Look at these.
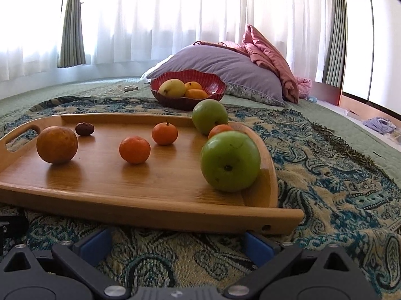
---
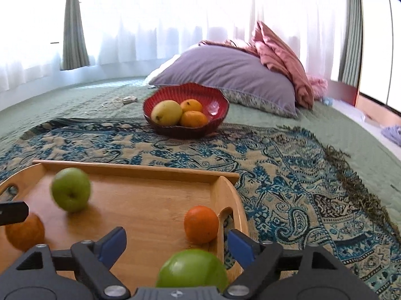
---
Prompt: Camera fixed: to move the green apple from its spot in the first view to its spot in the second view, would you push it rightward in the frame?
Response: No.

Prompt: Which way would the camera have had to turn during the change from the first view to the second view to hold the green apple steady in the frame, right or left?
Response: Left.

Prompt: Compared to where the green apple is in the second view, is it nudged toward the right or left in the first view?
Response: Right.

